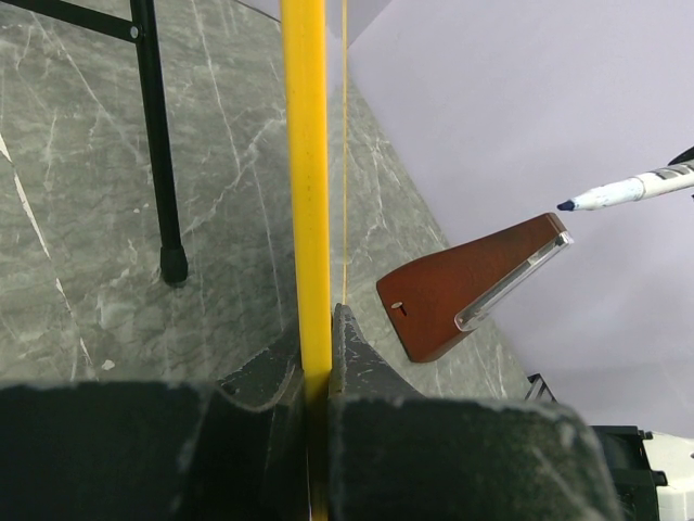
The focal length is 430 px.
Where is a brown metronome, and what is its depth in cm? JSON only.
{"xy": [437, 297], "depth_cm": 45.5}
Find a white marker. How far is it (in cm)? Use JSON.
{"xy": [654, 183], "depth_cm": 15.7}
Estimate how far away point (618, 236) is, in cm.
62.8
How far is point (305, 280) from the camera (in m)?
0.080
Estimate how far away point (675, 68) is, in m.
0.568
